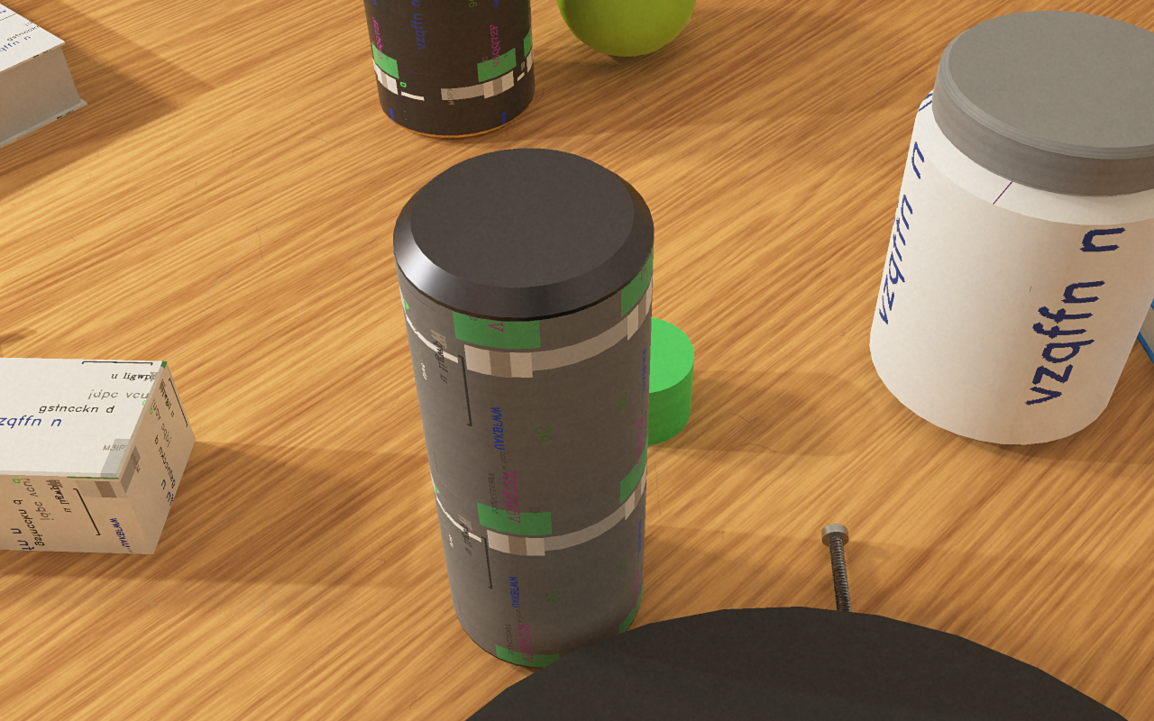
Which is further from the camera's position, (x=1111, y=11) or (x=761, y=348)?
(x=1111, y=11)

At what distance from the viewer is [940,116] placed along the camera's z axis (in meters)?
0.320

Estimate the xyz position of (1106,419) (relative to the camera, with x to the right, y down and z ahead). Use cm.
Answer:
(16.7, 1.9, 37.7)

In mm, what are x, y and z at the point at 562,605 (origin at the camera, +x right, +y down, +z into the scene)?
(-4, 60, 293)

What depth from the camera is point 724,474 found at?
1.195ft

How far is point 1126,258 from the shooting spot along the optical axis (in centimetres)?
31.2

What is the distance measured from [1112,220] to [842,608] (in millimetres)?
122

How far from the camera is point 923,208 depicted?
1.090 ft

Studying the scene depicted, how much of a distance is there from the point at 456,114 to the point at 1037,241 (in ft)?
0.811

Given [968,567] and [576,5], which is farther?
[576,5]

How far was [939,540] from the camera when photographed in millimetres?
345

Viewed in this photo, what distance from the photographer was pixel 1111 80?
0.313 m

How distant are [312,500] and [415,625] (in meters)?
0.056

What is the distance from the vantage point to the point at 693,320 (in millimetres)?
413

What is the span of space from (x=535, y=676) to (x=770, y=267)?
0.634 ft

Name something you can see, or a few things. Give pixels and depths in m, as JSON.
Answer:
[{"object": "bolt", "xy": [836, 545], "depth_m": 0.338}, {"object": "can", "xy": [533, 392], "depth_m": 0.239}]

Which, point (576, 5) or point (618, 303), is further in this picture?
point (576, 5)

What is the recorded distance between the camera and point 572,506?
26.7 centimetres
